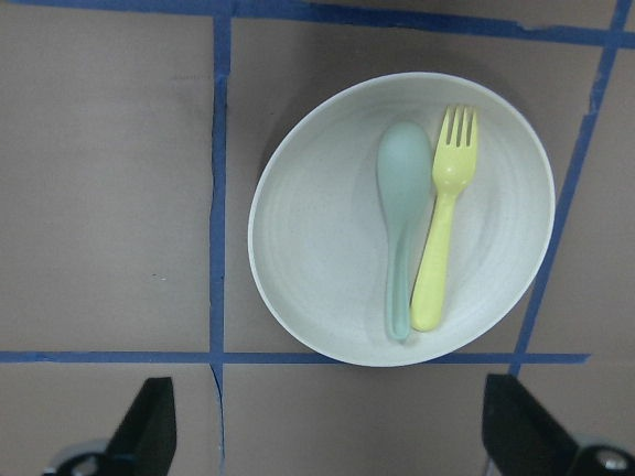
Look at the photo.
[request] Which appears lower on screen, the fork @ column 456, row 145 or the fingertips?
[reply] The fingertips.
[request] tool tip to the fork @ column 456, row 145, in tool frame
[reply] 85 millimetres to the right, then 76 millimetres up, then 176 millimetres forward.
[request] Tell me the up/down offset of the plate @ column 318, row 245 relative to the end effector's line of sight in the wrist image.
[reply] 10 millimetres up.
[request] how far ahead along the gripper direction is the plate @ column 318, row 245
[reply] About 201 millimetres.
